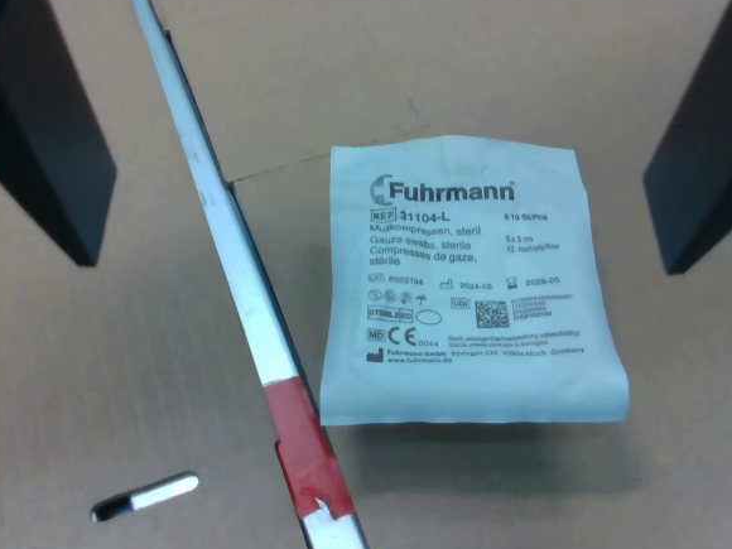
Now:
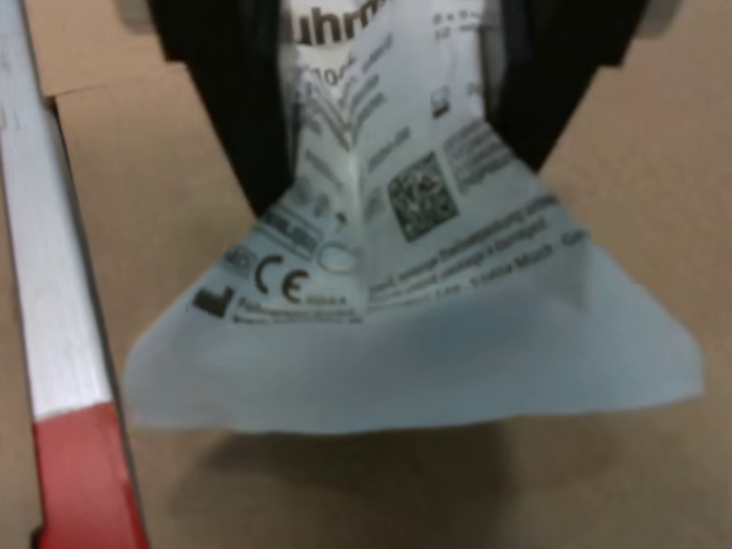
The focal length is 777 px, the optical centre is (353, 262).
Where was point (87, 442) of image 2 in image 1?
[291, 397]
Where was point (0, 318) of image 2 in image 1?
[232, 329]
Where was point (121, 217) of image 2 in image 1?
[286, 266]
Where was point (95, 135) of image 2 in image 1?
[261, 210]
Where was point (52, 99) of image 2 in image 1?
[230, 184]
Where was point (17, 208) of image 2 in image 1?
[226, 261]
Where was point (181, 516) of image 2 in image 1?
[343, 434]
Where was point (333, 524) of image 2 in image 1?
[419, 438]
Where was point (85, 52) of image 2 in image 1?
[244, 147]
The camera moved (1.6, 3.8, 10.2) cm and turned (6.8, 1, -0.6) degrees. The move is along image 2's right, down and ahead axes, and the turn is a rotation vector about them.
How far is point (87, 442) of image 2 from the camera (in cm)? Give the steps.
Match in image 1: (291, 397)
Lens distortion: small
Without the rotation = (291, 397) rotated by (-6.8, -1, 0.6) degrees = (273, 494)
Shift in x = 273 - 87 = 186 px
Pixels from centre = 273 - 353 = -80 px
Depth = (focal length * move right - pixels from centre * move ahead) / shift = (777 * 1.6 - (-80) * 10.2) / 186 = (1243.2 - (-816)) / 186 = 2059.2 / 186 = 11.1 cm
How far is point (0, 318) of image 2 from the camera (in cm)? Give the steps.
Match in image 1: (232, 329)
Lens distortion: small
Without the rotation = (232, 329) rotated by (-6.8, -1, 0.6) degrees = (215, 422)
Shift in x = 215 - 0 = 215 px
Pixels from centre = 215 - 353 = -138 px
Depth = (focal length * move right - pixels from centre * move ahead) / shift = (777 * 1.6 - (-138) * 10.2) / 215 = (1243.2 - (-1407.6)) / 215 = 2650.8 / 215 = 12.3 cm
